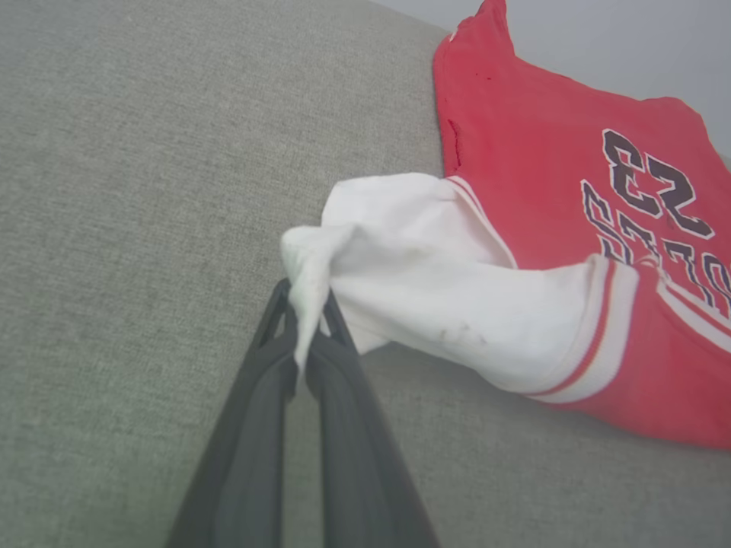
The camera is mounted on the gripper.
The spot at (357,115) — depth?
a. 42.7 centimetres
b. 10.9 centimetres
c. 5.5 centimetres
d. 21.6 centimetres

d

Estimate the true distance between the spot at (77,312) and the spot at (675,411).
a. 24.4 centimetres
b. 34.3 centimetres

a

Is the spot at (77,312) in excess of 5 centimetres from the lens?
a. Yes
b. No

a

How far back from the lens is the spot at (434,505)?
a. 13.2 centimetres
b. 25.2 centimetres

a

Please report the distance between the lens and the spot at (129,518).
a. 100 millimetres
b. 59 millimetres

a

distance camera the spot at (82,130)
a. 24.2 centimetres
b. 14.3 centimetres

b

